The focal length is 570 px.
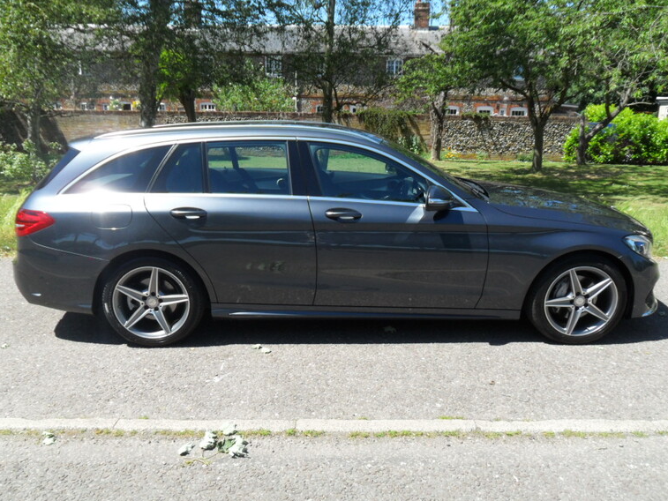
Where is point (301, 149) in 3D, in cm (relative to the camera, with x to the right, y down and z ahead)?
(-26, -81, 456)

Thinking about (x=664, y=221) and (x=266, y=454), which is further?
(x=664, y=221)

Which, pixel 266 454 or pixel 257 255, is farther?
pixel 257 255

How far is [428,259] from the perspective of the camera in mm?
4412

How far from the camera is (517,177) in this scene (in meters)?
18.3

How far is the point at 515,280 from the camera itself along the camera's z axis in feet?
14.6

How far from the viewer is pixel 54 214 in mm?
4409

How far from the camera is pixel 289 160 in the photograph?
14.9 feet

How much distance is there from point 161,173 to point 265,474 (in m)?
2.55

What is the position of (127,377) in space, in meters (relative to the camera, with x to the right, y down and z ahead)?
(-1.49, 0.91, 4.10)

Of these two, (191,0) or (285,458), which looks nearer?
(285,458)

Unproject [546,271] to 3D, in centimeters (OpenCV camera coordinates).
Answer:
(168, 16, 450)

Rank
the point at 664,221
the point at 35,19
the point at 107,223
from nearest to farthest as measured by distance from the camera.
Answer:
the point at 107,223 < the point at 664,221 < the point at 35,19

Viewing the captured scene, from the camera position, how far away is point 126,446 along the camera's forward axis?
129 inches

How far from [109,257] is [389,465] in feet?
8.78

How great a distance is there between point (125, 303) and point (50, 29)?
10772mm

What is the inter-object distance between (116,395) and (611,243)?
3.83 meters

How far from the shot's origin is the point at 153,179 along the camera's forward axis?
4494mm

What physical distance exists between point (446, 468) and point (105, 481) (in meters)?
1.79

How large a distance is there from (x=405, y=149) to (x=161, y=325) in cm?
256

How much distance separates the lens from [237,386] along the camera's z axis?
394 centimetres

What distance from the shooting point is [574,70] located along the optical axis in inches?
578

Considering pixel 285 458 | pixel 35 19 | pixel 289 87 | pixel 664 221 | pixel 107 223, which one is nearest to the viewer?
pixel 285 458
